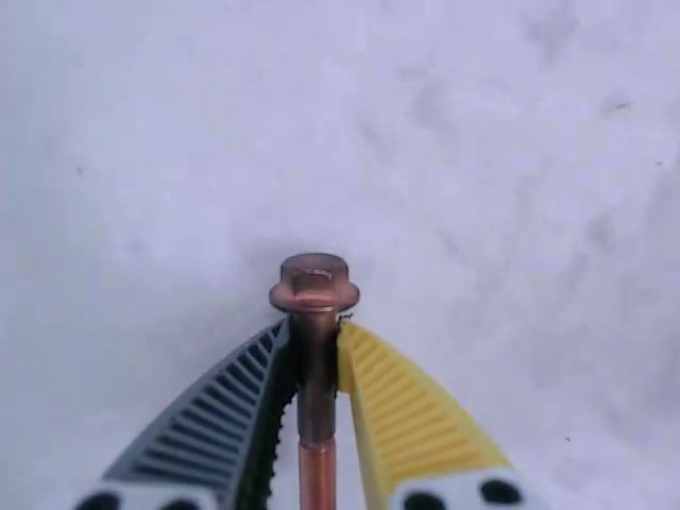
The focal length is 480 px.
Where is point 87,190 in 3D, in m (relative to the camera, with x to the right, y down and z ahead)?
(-0.067, -0.018, 0.127)

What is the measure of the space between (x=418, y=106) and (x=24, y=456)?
0.540 feet

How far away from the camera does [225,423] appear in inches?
3.54

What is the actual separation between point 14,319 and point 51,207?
0.038 m

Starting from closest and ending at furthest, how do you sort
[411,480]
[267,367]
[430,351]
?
[411,480] < [267,367] < [430,351]

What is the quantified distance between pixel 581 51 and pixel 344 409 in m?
0.109

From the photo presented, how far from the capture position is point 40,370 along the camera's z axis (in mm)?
146

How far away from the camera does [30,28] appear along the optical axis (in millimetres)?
114

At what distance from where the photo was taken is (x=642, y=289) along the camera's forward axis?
0.411 ft

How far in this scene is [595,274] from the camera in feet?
0.409

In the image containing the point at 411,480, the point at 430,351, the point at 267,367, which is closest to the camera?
the point at 411,480

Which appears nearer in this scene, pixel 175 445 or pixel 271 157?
pixel 175 445

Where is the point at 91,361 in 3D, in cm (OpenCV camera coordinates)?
(-7.4, 3.1, 14.4)

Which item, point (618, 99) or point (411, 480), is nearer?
point (411, 480)

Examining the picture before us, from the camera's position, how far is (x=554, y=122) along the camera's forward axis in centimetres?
11.3

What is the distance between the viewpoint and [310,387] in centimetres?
12.0

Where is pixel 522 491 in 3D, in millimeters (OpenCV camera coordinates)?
(27, 35, 72)

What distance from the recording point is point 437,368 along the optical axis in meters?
0.137

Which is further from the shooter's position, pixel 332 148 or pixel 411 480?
pixel 332 148

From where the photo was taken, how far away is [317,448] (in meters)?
0.126

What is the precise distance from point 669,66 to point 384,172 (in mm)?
68

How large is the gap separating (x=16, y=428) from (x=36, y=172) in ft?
0.282
